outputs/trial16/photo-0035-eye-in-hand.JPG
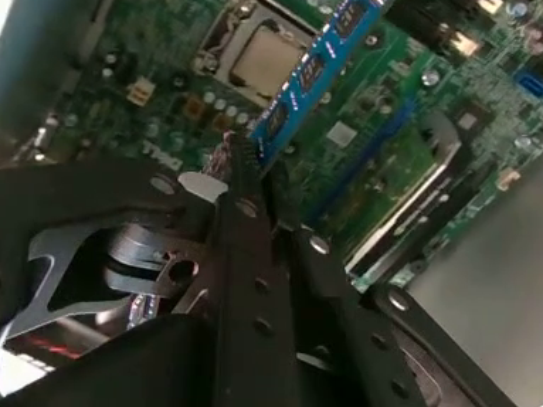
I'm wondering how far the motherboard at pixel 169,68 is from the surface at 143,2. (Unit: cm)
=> 3.8 cm.
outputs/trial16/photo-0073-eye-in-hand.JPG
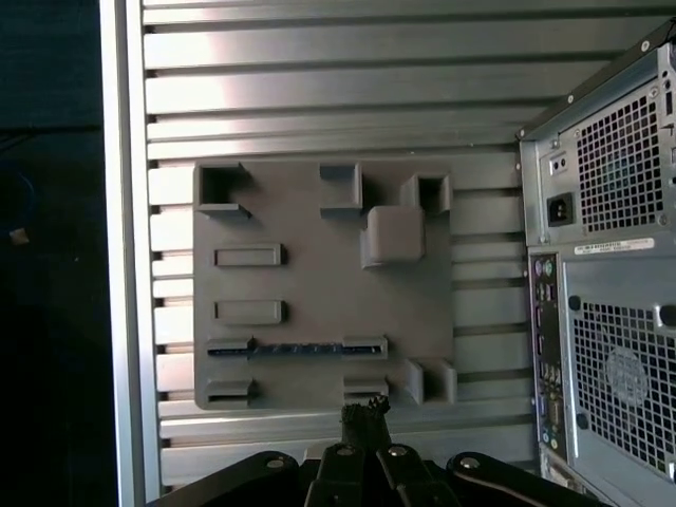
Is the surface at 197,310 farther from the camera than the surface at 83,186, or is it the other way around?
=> The surface at 83,186.
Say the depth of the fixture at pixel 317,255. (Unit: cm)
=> 35.2 cm.
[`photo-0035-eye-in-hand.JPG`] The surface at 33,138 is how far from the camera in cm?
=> 32.4 cm.
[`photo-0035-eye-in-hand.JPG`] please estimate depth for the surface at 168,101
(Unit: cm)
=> 32.2 cm.
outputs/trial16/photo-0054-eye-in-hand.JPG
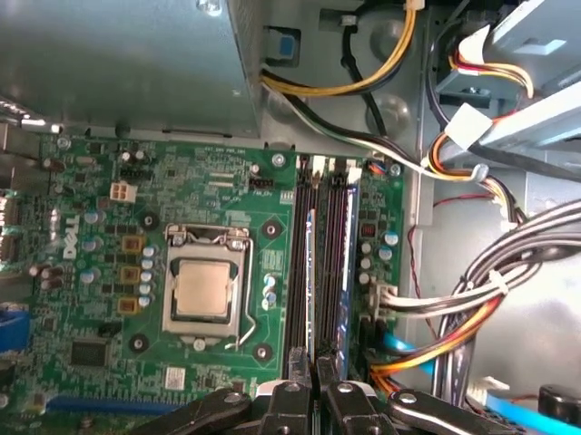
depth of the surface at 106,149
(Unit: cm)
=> 22.1 cm.
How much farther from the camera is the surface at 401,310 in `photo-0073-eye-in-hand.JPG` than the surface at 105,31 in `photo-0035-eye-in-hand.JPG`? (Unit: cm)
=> 5.1 cm.
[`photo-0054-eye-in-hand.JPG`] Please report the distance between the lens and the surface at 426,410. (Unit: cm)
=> 9.6 cm.
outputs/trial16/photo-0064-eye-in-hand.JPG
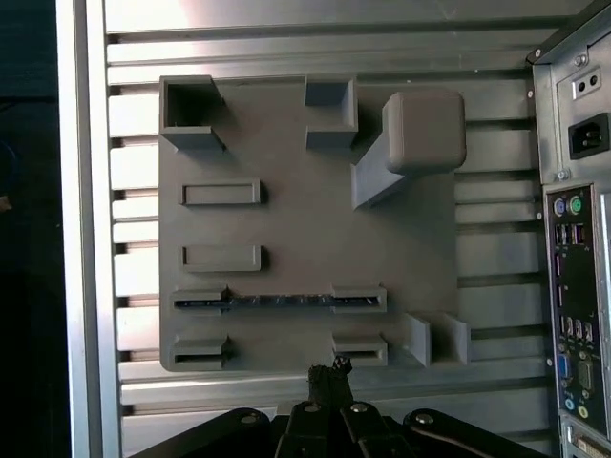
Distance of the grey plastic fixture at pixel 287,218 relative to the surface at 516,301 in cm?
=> 18.4 cm.
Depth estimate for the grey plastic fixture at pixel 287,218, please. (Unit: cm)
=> 27.5 cm.
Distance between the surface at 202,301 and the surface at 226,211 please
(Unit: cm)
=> 6.7 cm.
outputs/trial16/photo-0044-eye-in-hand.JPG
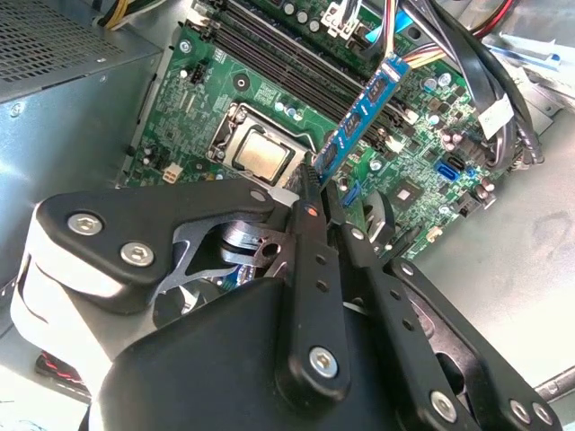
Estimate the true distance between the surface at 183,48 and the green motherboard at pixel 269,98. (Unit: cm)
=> 6.6 cm.
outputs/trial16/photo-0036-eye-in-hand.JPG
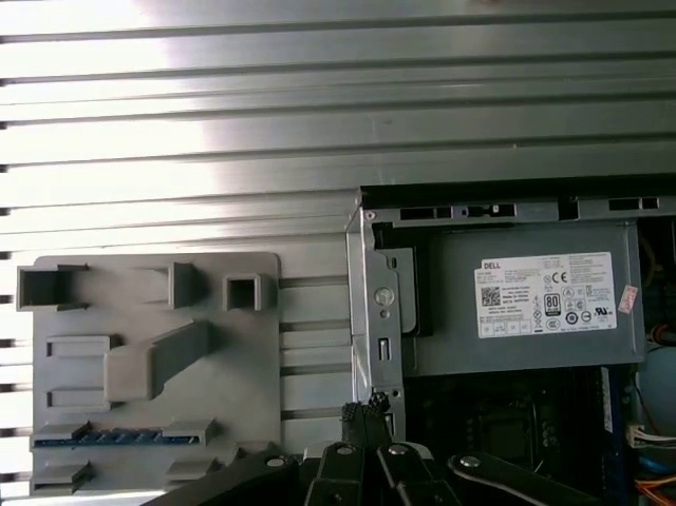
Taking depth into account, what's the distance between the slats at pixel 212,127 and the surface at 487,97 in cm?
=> 25.5 cm.
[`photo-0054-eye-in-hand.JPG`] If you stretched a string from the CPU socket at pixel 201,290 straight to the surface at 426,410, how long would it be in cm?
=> 14.9 cm.
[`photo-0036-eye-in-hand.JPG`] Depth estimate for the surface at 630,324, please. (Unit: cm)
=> 22.8 cm.
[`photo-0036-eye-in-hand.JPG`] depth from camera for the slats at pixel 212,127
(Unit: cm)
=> 38.2 cm.
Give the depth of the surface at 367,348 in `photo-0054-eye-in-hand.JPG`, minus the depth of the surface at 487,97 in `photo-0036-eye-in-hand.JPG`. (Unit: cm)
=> -18.5 cm.
